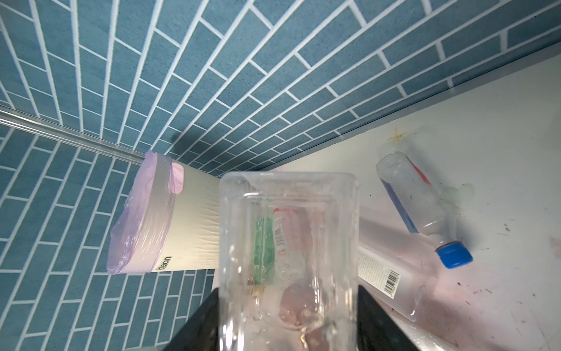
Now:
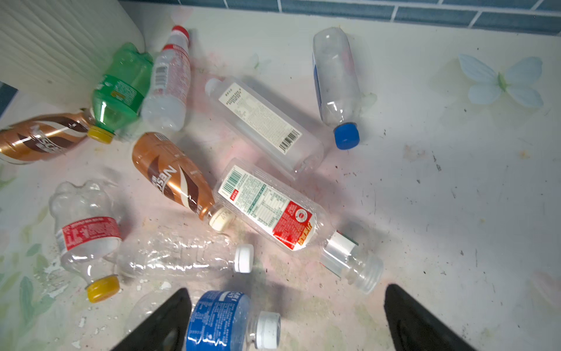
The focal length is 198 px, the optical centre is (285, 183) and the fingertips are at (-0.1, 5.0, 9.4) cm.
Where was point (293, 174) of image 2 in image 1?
[410, 317]
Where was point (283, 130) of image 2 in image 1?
[382, 273]
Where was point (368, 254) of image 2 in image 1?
out of view
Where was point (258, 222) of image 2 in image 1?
out of view
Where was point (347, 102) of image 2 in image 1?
[439, 223]
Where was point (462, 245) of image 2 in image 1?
out of view
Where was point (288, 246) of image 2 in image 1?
out of view
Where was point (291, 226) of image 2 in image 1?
out of view
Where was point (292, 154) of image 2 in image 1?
[400, 296]
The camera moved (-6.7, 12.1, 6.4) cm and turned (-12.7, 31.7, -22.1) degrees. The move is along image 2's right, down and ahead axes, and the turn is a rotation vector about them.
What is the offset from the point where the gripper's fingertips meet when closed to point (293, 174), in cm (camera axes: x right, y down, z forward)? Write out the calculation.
Same point in image 1: (410, 317)
Lens distortion: small, but non-square pixels can throw off triangulation
Depth: about 25.2 cm
Right of the camera: about 1.1 cm
Down from the camera: about -1.0 cm
Offset = (right, down, depth) - fingertips = (1.1, -1.0, 25.2) - (-0.1, 5.0, 9.4) = (1.2, -6.0, 15.8) cm
Would closing now pinch that exact spot? no
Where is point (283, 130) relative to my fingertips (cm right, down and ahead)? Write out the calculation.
Same point in image 1: (382, 273)
Lens distortion: small, but non-square pixels can throw off triangulation
Depth: about 24.8 cm
Right of the camera: about -0.2 cm
Down from the camera: about -6.2 cm
Offset = (right, down, depth) - fingertips = (-0.2, -6.2, 24.8) - (-0.1, 5.0, 9.4) = (-0.1, -11.2, 15.4) cm
Would closing now pinch that exact spot? no
